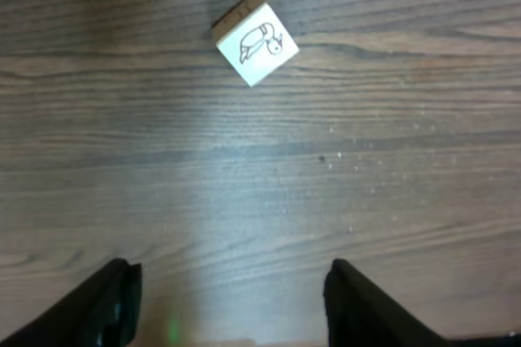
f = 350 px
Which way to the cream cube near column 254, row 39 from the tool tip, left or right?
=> Right
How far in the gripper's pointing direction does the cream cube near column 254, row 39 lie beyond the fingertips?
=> Approx. 4.1 inches
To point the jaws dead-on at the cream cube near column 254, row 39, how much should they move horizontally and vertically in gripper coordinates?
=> 0.7 inches right, then 1.9 inches up
